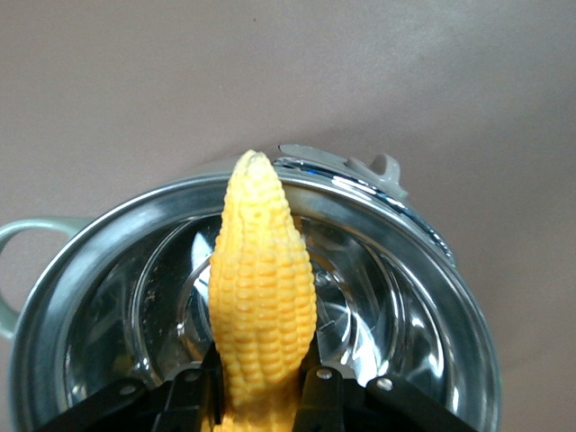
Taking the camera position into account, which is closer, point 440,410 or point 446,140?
point 440,410

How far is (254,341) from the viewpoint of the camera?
0.12 metres

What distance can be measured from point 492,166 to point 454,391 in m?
0.18

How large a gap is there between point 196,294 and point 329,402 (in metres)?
0.18

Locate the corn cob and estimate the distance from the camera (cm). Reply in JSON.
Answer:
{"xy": [261, 298], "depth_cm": 12.2}

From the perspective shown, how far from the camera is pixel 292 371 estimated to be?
0.417 ft

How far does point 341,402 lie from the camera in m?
0.10

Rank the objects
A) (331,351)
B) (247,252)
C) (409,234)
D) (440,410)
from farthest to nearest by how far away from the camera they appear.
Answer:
(331,351)
(409,234)
(247,252)
(440,410)

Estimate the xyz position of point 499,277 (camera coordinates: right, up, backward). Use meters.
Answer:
(0.176, -0.051, -0.290)

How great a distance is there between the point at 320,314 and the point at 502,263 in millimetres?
172

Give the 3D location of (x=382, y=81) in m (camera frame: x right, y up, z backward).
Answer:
(0.070, 0.102, -0.261)

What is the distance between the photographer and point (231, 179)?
0.13 meters

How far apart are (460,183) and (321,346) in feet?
0.56

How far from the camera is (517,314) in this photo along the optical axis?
0.973ft

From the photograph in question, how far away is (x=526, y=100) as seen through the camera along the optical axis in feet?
0.86

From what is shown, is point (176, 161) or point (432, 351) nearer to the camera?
point (432, 351)

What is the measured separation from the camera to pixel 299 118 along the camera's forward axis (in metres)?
0.27

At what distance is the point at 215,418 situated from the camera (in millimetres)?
122
